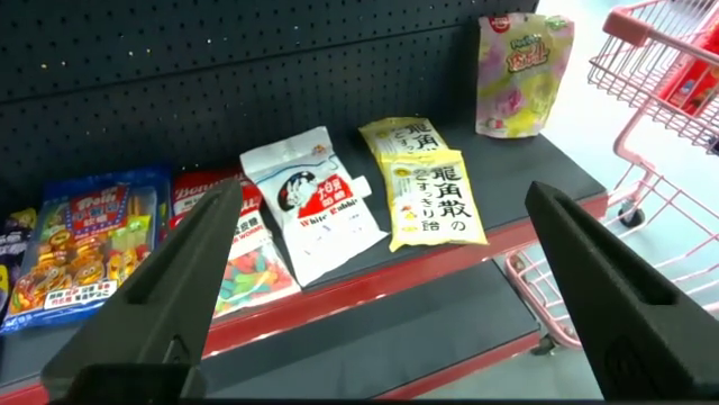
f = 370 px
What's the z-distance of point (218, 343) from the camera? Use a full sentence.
Point (218, 343) lies at roughly 44.8 centimeters from the camera.
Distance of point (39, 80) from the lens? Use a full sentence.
Measured from the camera, point (39, 80) is 46.1 centimeters away.
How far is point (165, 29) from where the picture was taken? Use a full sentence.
The range from the camera to point (165, 29) is 47.2 centimeters.
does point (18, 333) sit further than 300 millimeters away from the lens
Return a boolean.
true
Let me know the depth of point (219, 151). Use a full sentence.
In camera coordinates, point (219, 151) has a depth of 62.0 centimeters.
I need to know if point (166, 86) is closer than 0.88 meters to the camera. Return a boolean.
true
